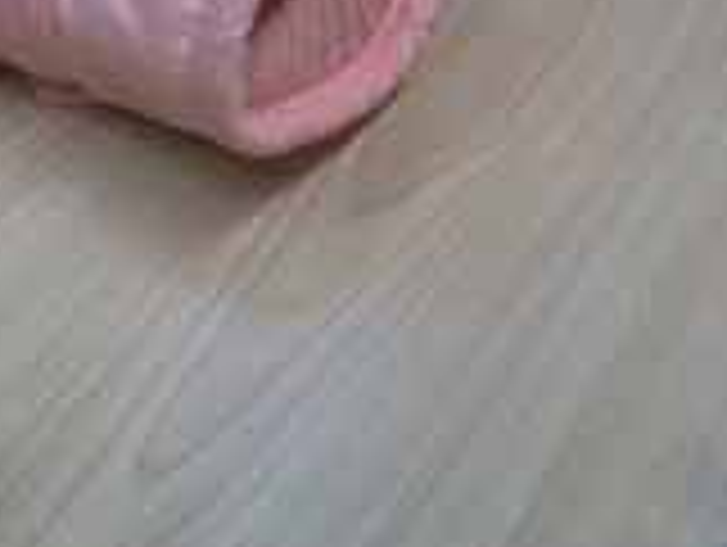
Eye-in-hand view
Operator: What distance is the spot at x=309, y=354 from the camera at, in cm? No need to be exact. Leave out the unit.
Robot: 15
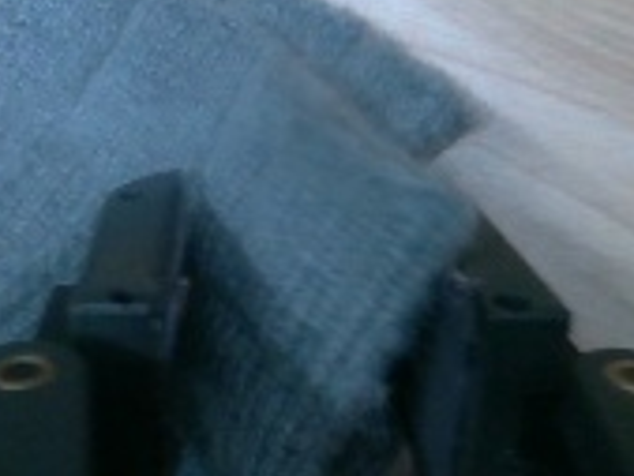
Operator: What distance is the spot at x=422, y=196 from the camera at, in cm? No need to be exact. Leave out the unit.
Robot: 8
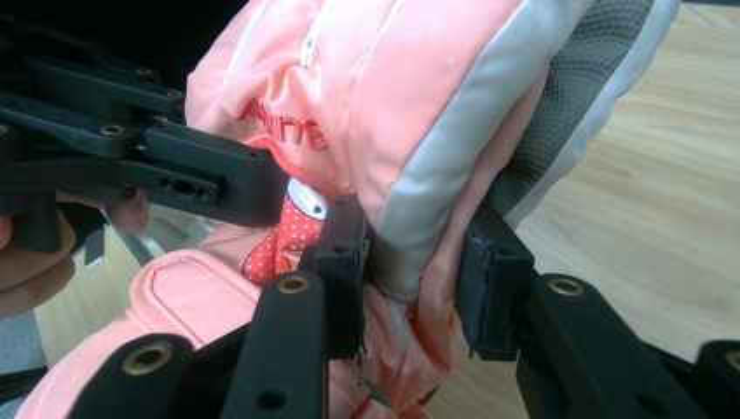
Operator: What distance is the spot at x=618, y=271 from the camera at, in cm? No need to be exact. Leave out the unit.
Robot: 23
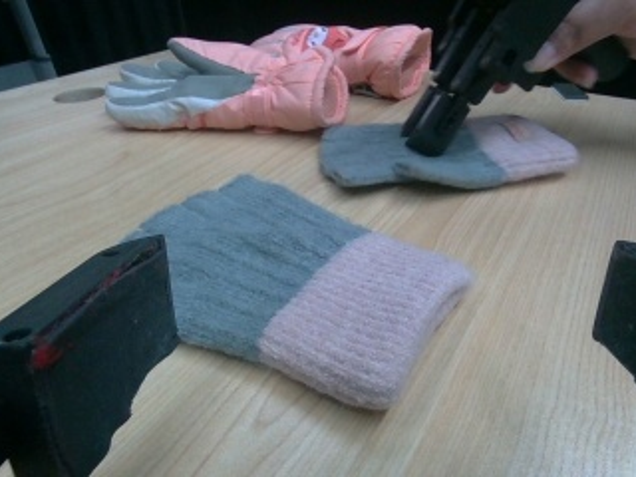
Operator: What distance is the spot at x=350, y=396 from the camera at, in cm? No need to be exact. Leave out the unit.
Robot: 14
